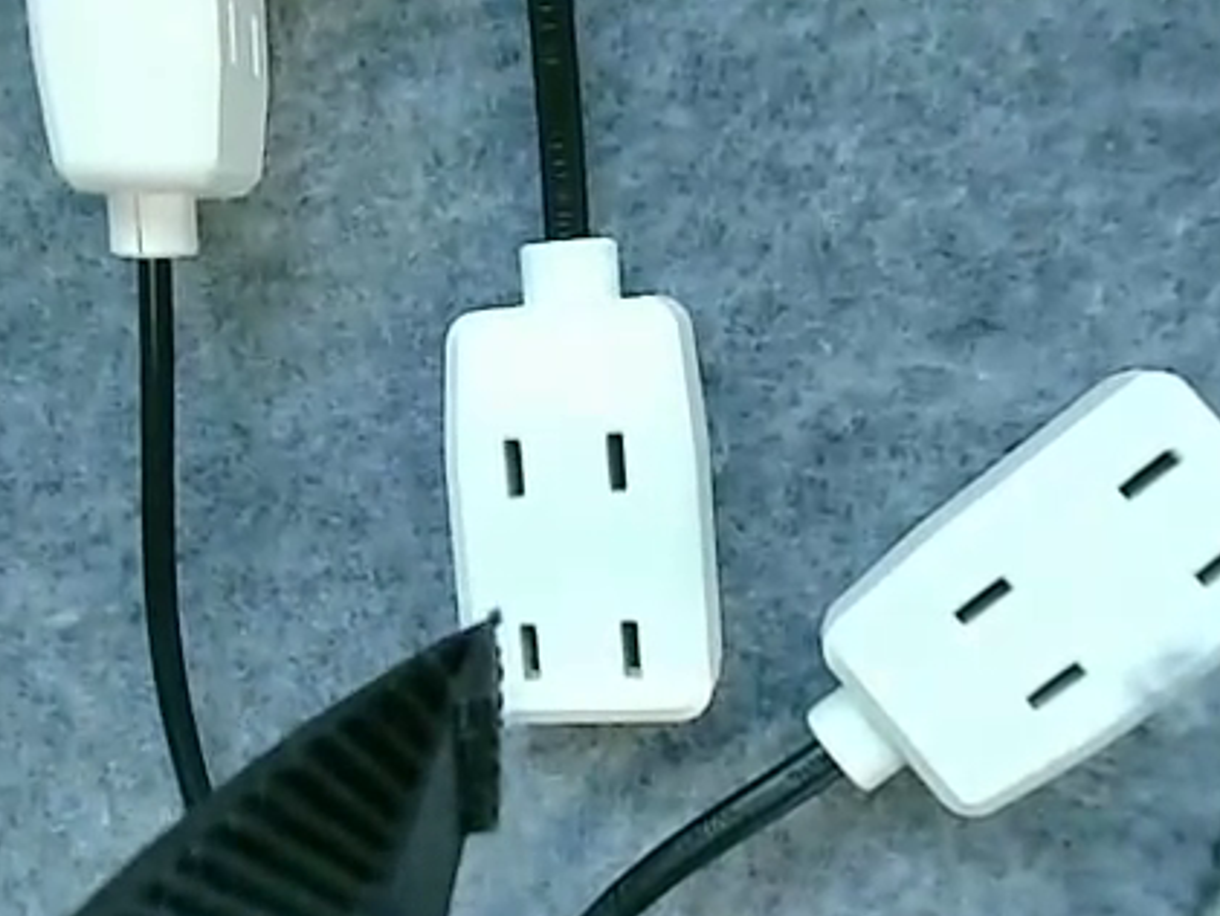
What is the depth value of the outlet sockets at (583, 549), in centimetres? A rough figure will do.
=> The outlet sockets at (583, 549) sits about 16 cm away.
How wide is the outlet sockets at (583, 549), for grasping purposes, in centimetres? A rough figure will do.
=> That'd be about 3 cm.
